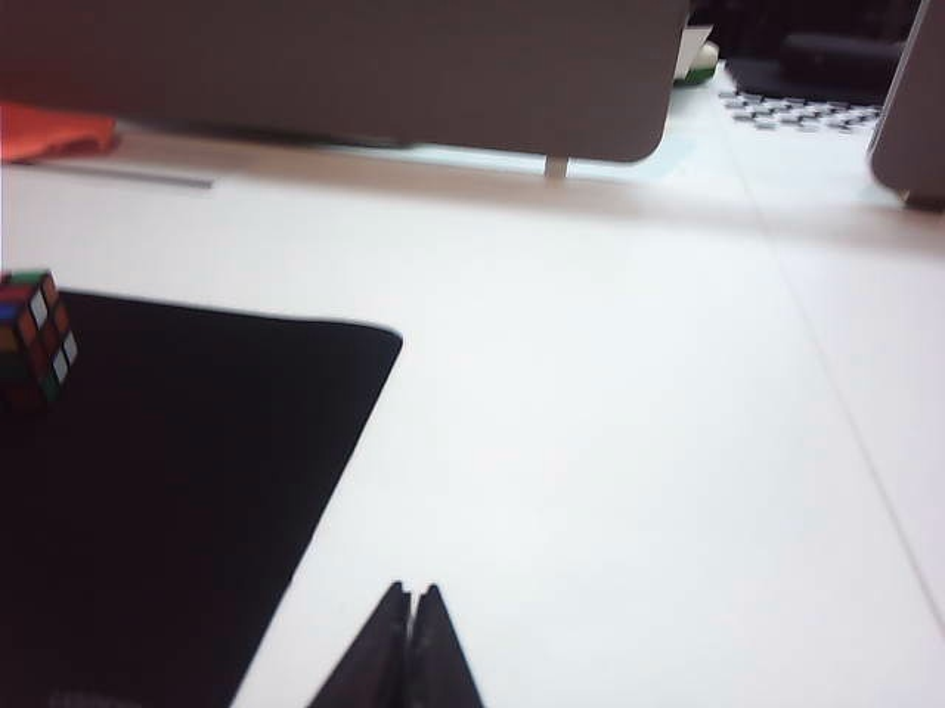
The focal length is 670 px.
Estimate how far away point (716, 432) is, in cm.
37.5
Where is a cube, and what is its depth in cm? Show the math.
Position in the image: (33, 337)
Edge pixels: (38, 272), (38, 406)
Apparent size = 406 - 272 = 134 px
Physical size ~ 7.2 cm
Distance from the camera = focal length * physical size / apparent size = 670 * 7.2 / 134 = 36.0 cm
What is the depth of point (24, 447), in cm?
33.4
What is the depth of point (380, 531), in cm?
30.5
